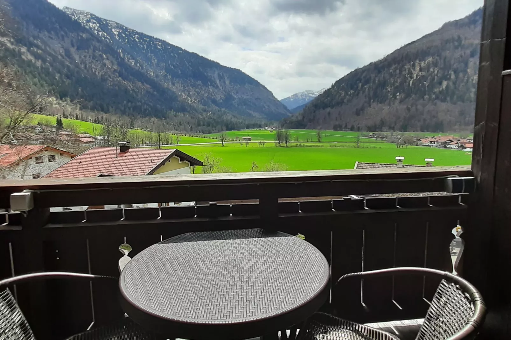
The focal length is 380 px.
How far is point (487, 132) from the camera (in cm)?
144.0
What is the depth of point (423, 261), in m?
1.51
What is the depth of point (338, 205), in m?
1.48
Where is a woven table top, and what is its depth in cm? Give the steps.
Position in the image: (225, 276)
Endpoints: (119, 284), (328, 270)
Apparent size = √((328 - 119)² + (284 - 270)²) = 209 px
Real size ≈ 69.0 cm
Depth = focal length · real size / apparent size = 380 · 69.0 / 209 = 125.5 cm
